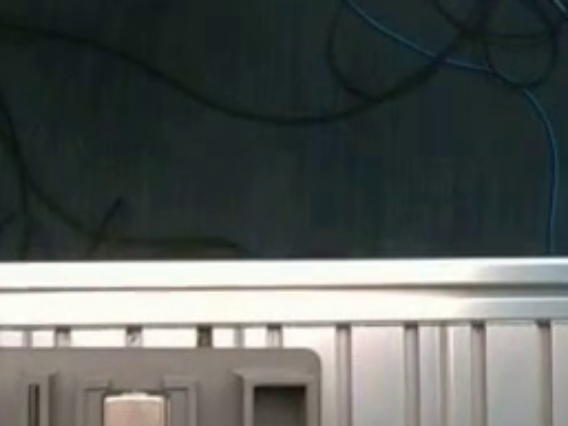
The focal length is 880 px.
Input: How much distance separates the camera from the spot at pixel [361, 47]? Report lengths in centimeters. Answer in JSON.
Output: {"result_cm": 139.2}
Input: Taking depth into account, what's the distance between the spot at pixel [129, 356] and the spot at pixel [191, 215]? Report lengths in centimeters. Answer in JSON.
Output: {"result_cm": 85.4}
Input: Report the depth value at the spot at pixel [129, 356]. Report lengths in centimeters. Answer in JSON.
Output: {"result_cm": 47.4}
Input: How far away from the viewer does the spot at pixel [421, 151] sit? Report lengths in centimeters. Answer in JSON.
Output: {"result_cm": 138.2}
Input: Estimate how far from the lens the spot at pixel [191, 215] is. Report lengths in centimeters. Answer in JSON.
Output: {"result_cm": 132.3}
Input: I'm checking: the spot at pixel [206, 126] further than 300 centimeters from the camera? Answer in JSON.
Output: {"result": false}
